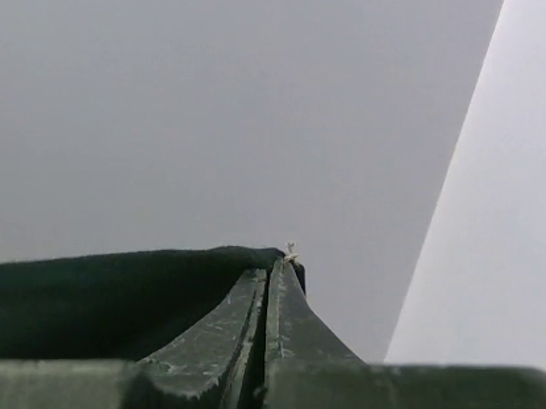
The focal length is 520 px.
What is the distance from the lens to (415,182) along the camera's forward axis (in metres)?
0.68

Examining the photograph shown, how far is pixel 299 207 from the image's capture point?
27.59 inches

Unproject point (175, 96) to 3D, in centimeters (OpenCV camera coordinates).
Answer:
(-11.8, -13.1, 63.3)

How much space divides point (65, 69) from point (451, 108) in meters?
0.47

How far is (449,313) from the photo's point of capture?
611 mm

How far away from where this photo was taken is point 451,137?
65.4 centimetres

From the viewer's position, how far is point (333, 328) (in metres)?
0.80

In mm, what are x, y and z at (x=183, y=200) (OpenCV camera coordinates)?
(-119, -5, 698)

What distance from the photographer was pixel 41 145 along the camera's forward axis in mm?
663

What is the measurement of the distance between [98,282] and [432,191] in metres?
0.61

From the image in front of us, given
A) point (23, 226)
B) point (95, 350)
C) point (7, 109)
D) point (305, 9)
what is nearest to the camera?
point (95, 350)

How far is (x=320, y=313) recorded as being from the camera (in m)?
0.79

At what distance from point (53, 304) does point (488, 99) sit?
563mm

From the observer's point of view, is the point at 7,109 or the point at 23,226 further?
the point at 23,226

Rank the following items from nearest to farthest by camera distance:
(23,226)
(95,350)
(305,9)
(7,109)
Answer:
(95,350), (305,9), (7,109), (23,226)

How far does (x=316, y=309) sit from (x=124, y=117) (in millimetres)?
390

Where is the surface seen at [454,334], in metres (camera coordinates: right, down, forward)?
(0.209, 0.150, 0.587)

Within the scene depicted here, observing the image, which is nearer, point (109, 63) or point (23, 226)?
point (109, 63)

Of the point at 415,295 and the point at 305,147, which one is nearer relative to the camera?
the point at 305,147

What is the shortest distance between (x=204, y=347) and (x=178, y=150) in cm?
59.7

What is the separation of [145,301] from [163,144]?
54.2 centimetres

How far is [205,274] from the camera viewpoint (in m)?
0.14

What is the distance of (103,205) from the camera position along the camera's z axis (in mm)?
703
